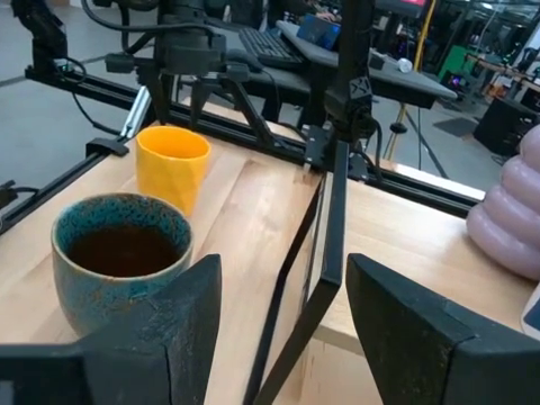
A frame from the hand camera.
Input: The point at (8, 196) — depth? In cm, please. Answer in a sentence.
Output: From the viewpoint of this photo, the point at (8, 196) is 37.2 cm away.
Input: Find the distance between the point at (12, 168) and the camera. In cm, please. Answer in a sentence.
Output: The distance between the lens and the point at (12, 168) is 178.8 cm.
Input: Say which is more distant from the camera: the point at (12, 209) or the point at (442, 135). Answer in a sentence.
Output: When the point at (12, 209) and the point at (442, 135) are compared by camera distance, the farther is the point at (442, 135).
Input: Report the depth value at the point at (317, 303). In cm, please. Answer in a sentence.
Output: Looking through the camera, the point at (317, 303) is about 18.7 cm away.
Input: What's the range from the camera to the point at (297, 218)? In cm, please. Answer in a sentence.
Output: The camera sees the point at (297, 218) at a depth of 55.4 cm.
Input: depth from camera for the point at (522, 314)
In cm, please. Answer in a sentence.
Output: The depth of the point at (522, 314) is 25.1 cm.
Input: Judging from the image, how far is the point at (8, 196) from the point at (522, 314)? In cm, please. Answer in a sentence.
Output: Measured point to point, the point at (8, 196) and the point at (522, 314) are 47.0 cm apart.
